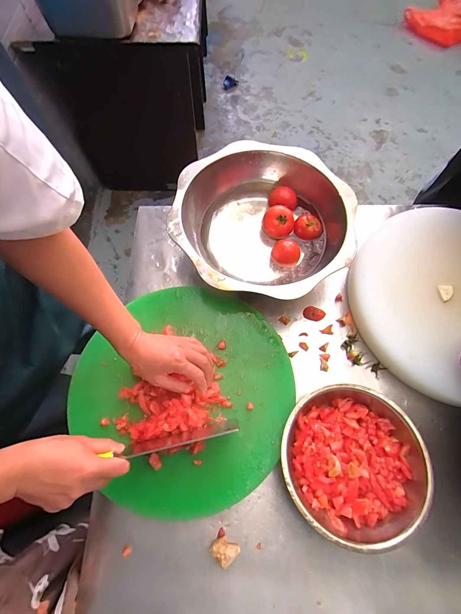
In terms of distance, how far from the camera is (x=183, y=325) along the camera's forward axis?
0.569 metres

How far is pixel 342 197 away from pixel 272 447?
52.3cm

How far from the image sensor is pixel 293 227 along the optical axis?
0.687 m

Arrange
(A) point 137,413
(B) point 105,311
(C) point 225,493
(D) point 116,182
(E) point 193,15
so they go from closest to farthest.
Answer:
(B) point 105,311
(C) point 225,493
(A) point 137,413
(E) point 193,15
(D) point 116,182

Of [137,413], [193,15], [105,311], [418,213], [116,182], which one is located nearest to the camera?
[105,311]

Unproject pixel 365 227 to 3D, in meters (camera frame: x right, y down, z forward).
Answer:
(0.371, -0.219, 0.795)

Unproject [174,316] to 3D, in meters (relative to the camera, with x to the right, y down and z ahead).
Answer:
(-0.111, 0.019, 0.574)

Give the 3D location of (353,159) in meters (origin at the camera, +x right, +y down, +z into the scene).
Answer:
(0.750, -0.901, 1.765)

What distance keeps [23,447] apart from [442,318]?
0.724 meters

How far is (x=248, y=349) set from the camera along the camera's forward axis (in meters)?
0.543

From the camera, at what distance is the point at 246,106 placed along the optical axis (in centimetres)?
194.3

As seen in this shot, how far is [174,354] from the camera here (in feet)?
1.443

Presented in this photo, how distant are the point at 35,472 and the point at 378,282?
67.8 centimetres

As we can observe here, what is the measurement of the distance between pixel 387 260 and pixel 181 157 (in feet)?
3.929

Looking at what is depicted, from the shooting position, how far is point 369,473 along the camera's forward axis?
470 millimetres

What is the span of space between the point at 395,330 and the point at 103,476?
1.869 feet

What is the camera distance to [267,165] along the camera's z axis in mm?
701

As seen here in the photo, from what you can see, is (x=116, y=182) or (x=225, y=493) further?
(x=116, y=182)

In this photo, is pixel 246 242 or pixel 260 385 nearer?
pixel 260 385

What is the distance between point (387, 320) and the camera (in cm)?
60.0

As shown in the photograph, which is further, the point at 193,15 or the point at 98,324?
the point at 193,15

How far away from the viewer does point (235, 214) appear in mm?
743

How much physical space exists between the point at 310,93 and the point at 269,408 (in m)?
2.320
